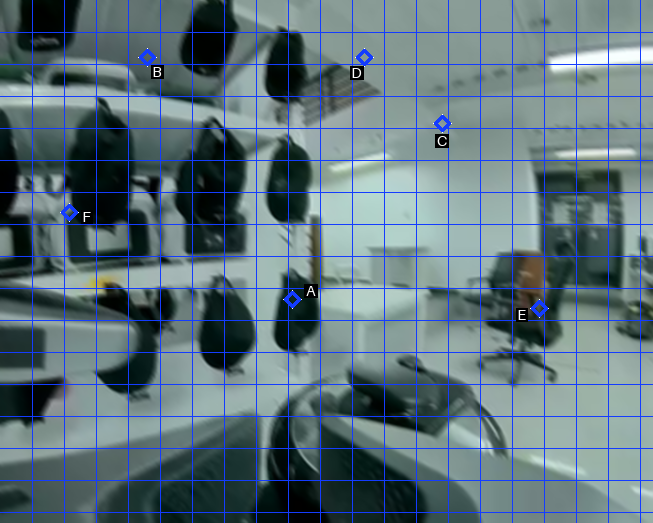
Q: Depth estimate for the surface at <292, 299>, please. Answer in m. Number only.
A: 0.80
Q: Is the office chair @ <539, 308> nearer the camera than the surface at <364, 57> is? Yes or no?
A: yes
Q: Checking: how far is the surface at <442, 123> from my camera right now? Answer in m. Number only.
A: 3.46
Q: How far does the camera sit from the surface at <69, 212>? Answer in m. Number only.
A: 0.54
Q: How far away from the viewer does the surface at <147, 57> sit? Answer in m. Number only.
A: 0.82
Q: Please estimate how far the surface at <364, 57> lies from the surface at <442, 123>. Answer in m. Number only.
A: 1.76
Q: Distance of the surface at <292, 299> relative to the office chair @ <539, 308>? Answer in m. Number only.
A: 2.12
